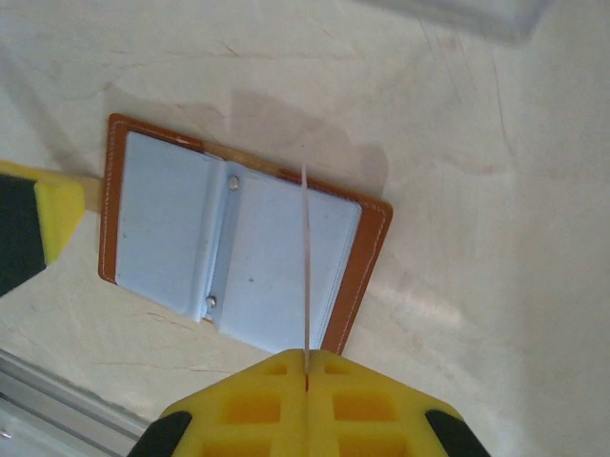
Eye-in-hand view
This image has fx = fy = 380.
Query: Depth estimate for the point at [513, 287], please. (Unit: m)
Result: Roughly 0.17 meters from the viewpoint.
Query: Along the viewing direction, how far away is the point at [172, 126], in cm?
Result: 20 centimeters or so.
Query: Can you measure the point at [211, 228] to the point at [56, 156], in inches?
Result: About 5 inches, straight-line.
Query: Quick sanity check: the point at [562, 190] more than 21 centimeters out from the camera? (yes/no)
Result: no
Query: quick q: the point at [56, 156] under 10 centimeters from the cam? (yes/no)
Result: no
